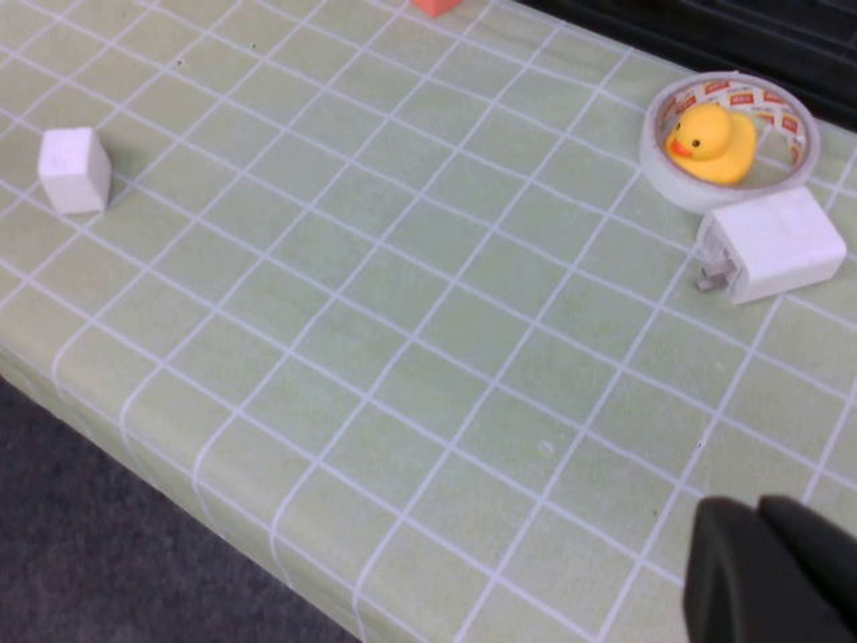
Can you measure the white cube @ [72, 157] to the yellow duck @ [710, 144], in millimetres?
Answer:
around 333 millimetres
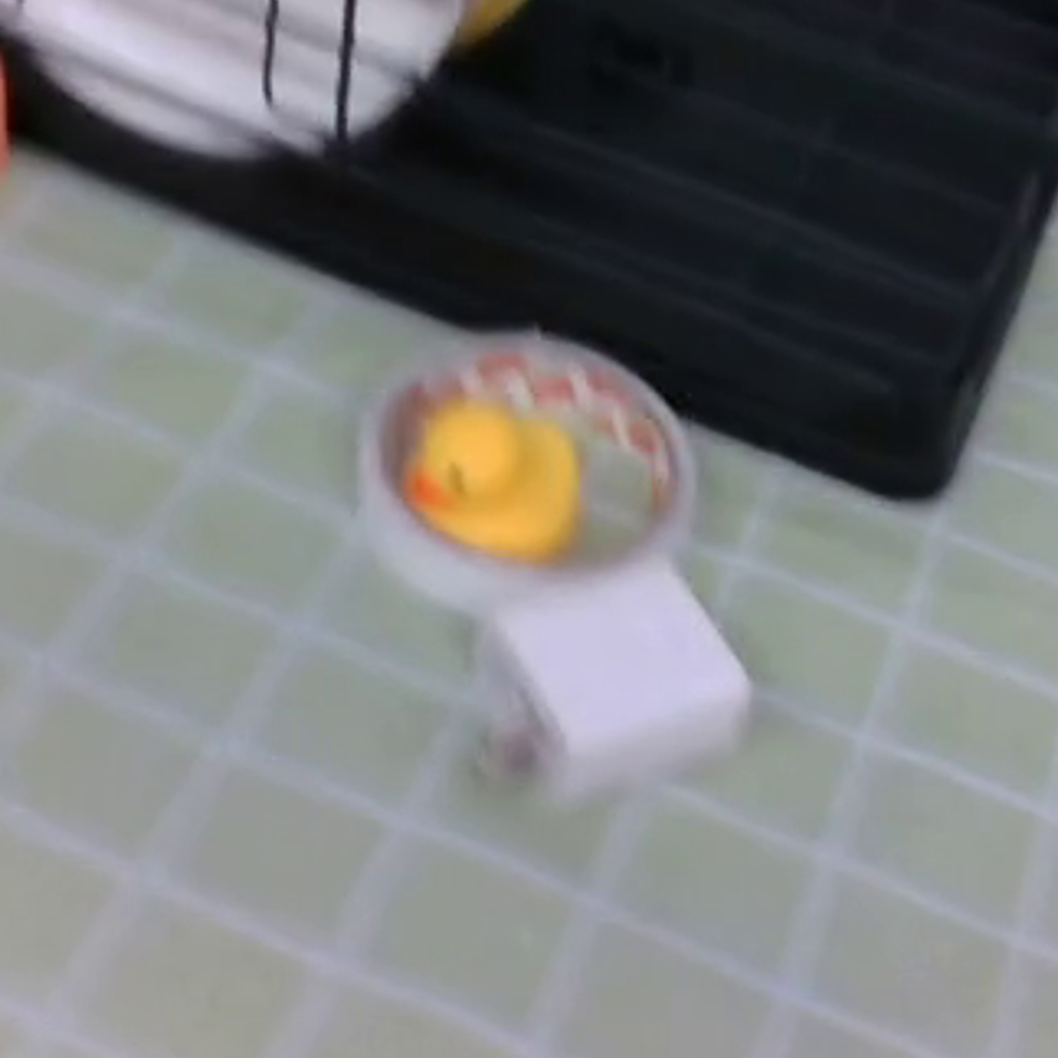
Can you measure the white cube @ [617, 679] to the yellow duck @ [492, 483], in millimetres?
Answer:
around 64 millimetres
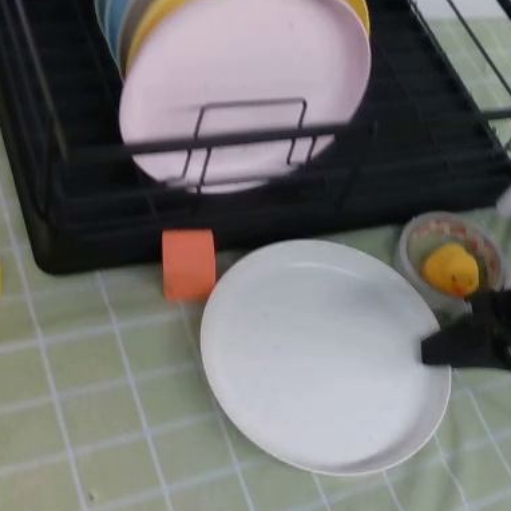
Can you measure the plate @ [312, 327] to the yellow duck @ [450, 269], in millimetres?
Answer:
around 127 millimetres
